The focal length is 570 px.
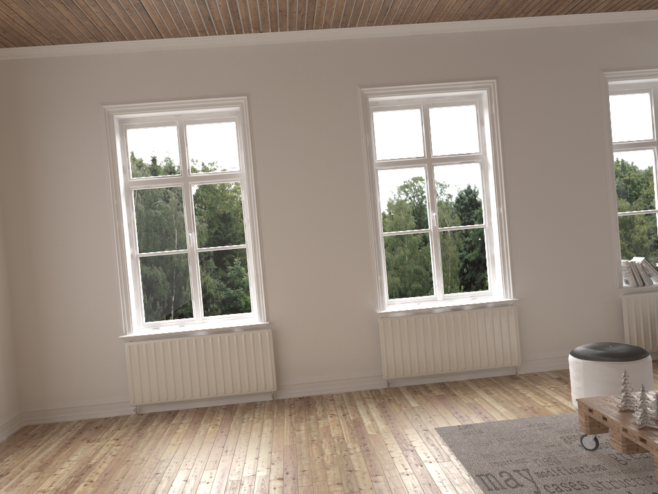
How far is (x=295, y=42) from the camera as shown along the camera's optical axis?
4.86 meters

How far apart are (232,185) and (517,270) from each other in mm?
2630

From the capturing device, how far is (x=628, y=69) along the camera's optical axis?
507cm

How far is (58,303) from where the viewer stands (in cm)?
475

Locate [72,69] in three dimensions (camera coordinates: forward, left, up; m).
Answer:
(4.73, 2.13, 1.47)

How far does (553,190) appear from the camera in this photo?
16.5 ft

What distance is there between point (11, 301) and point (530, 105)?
15.5 ft

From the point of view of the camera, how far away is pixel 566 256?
5.06 metres

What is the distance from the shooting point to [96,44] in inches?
184

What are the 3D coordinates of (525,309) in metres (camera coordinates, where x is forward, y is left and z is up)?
(5.04, -1.74, -0.55)

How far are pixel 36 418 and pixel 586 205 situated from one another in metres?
5.06

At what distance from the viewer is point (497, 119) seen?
500 cm

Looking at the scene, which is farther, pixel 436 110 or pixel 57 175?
pixel 436 110

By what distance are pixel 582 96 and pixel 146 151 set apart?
3873 millimetres

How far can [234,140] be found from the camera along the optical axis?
16.5ft

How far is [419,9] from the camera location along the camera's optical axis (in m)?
4.55

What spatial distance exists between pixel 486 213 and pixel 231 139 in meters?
2.39

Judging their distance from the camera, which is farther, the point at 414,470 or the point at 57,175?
the point at 57,175

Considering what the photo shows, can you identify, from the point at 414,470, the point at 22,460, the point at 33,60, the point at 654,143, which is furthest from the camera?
the point at 654,143

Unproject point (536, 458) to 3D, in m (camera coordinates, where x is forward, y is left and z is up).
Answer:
(3.22, -1.17, -1.20)

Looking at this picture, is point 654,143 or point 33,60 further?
point 654,143

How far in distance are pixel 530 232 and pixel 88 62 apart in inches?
159

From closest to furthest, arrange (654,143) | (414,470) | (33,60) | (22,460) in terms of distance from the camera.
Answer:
(414,470)
(22,460)
(33,60)
(654,143)
